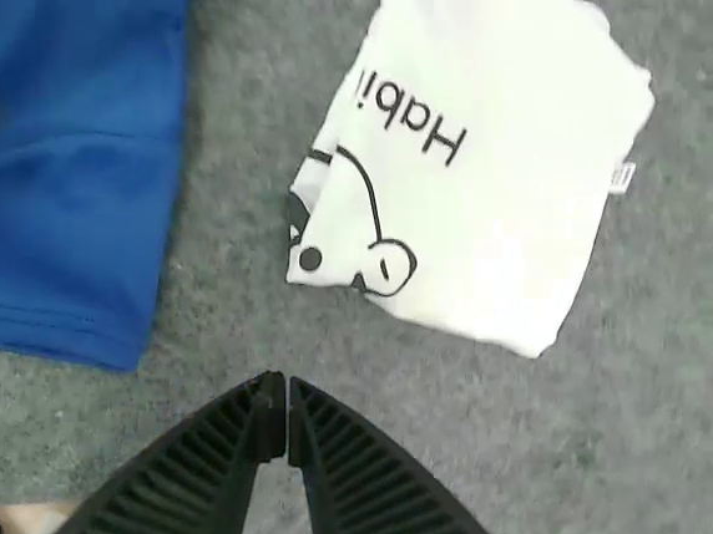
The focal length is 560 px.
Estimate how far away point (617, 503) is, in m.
0.34
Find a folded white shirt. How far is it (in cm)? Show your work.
Position in the image: (476, 163)
Opposite edges: (330, 106), (606, 197)
Size in pixels = sqrt((606 - 330)**2 + (197 - 106)**2) = 291 px
Actual size ~ 14.0 cm
Distance from the camera = focal length * actual size / size in pixels = 560 * 14.0 / 291 = 26.9 cm
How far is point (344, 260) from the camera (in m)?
0.25
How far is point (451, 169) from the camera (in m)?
0.26
